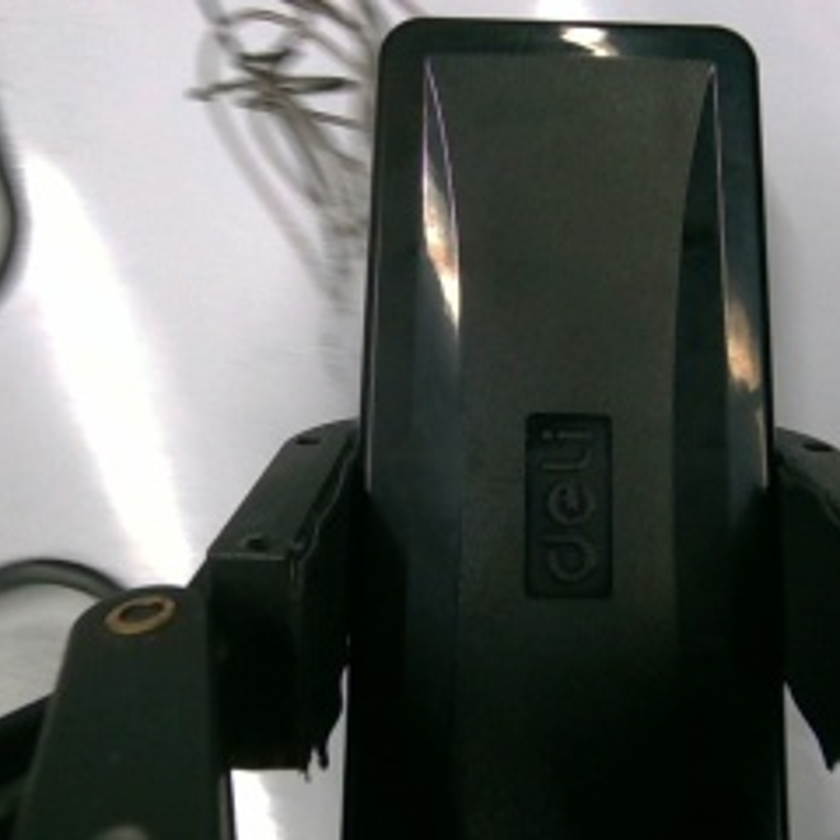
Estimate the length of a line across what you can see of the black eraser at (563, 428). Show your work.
True size ≈ 4.3 cm
Edge pixels: (365, 428), (768, 428)
Apparent size = 768 − 365 = 403 px
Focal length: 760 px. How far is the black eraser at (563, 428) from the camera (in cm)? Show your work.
Distance from the camera = focal length × true size ÷ apparent size = 760 × 4.3 ÷ 403 = 8.1 cm
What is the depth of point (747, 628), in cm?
7.7
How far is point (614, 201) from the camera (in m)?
0.08
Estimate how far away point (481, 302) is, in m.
0.08
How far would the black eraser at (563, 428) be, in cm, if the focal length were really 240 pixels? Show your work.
Distance from the camera = focal length × true size ÷ apparent size = 240 × 4.3 ÷ 403 = 2.6 cm
